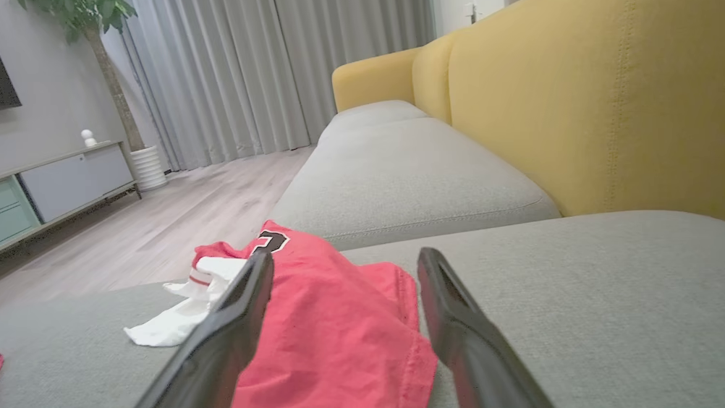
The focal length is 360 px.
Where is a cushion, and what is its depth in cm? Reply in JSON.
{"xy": [396, 182], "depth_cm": 69.9}
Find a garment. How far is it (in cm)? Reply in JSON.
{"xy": [335, 383], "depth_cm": 22.1}
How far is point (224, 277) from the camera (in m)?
0.306
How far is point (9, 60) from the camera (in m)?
2.290
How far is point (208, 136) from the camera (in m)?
3.748
